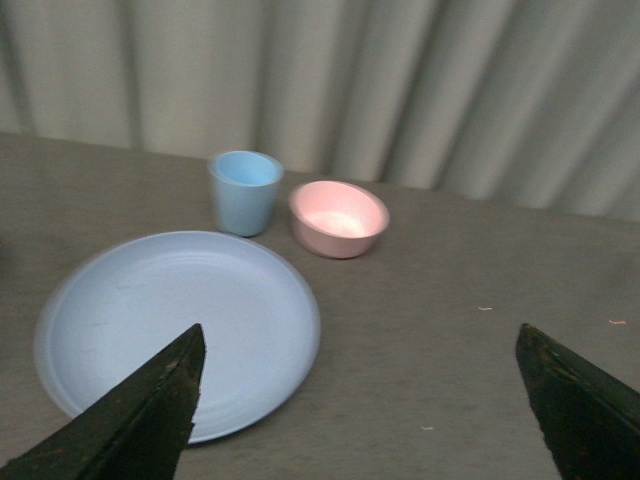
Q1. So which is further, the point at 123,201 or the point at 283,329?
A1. the point at 123,201

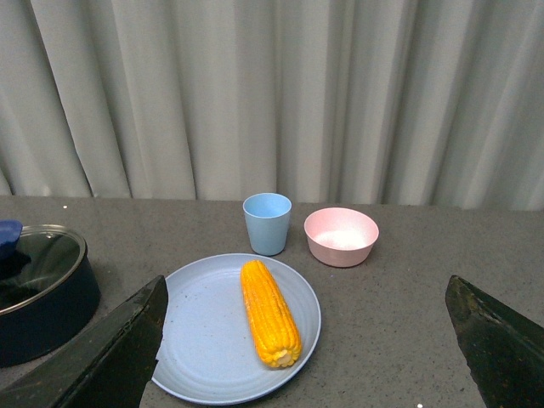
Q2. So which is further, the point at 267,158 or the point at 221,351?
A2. the point at 267,158

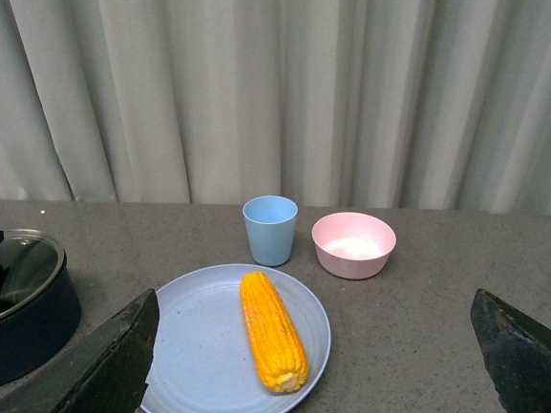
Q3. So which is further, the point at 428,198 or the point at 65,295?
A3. the point at 428,198

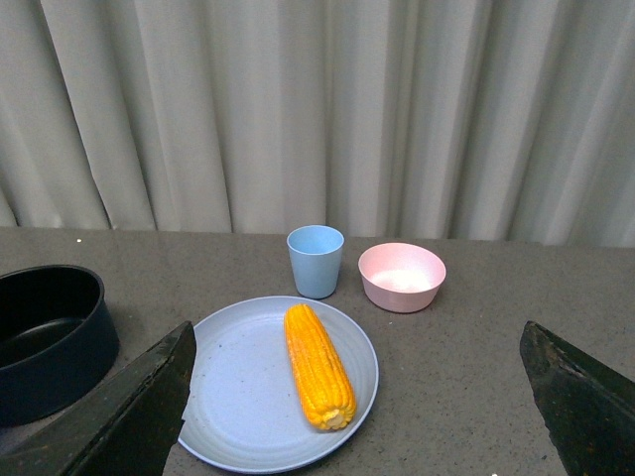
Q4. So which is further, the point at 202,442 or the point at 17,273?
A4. the point at 17,273

